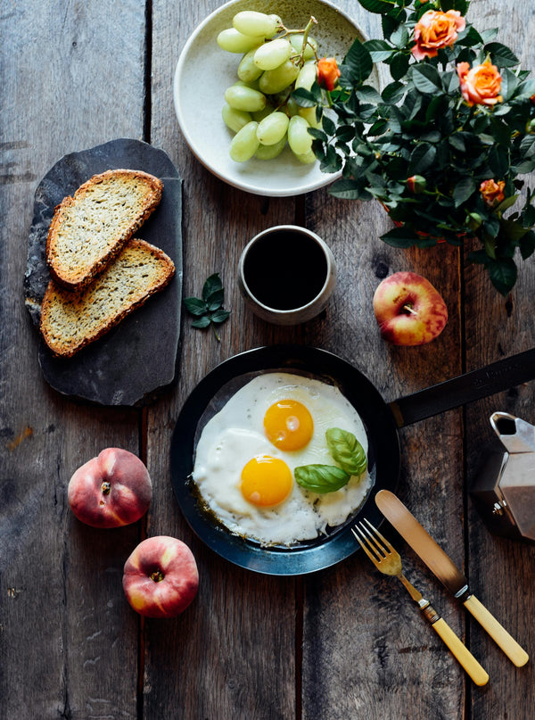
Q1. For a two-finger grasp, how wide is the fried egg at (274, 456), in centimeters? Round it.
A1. 16

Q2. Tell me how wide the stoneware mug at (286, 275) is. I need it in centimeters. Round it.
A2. 8

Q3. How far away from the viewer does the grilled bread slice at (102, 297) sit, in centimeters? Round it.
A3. 89

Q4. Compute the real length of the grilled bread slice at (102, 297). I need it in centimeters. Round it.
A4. 13

